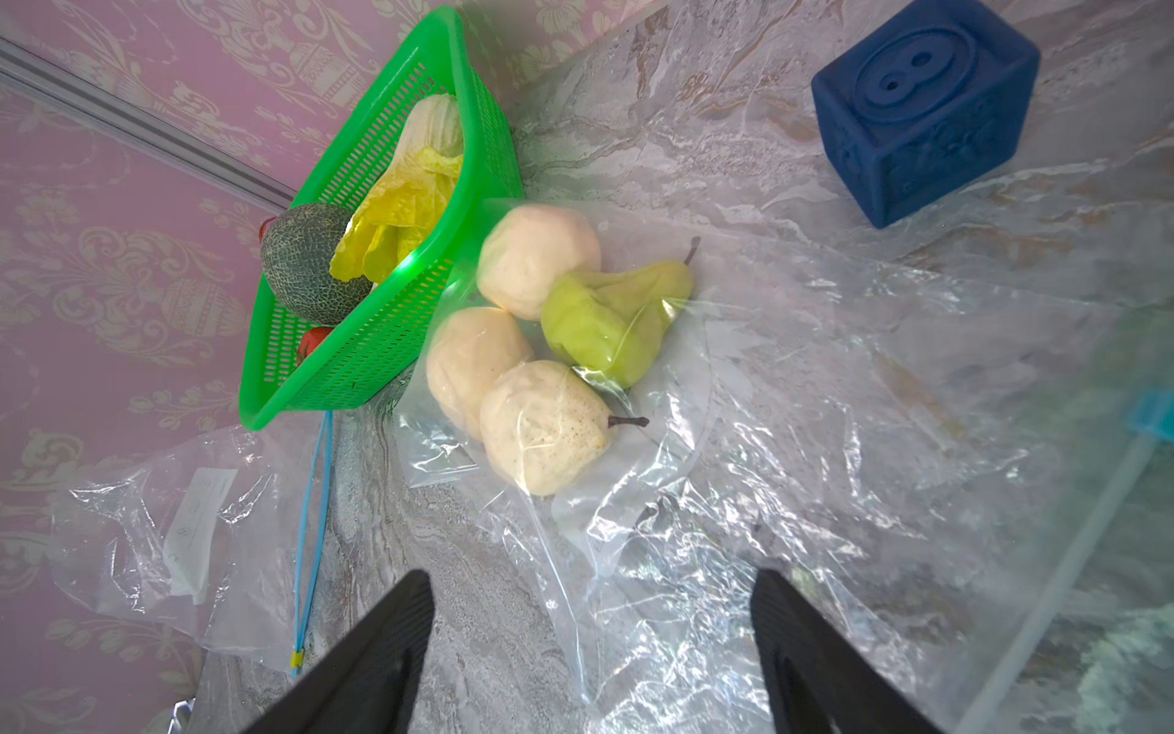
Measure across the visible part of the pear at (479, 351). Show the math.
Real size ~ 7.3 cm
Edge pixels: (443, 410), (505, 311)
Size in pixels = sqrt((505 - 443)**2 + (410 - 311)**2) = 117 px
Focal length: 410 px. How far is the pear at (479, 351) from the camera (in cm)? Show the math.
Depth = focal length * real size / size in pixels = 410 * 7.3 / 117 = 25.6 cm
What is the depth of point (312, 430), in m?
0.537
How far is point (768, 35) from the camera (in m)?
0.266
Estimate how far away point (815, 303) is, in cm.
20.9
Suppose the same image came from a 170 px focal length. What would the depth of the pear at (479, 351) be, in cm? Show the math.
Depth = focal length * real size / size in pixels = 170 * 7.3 / 117 = 10.6 cm
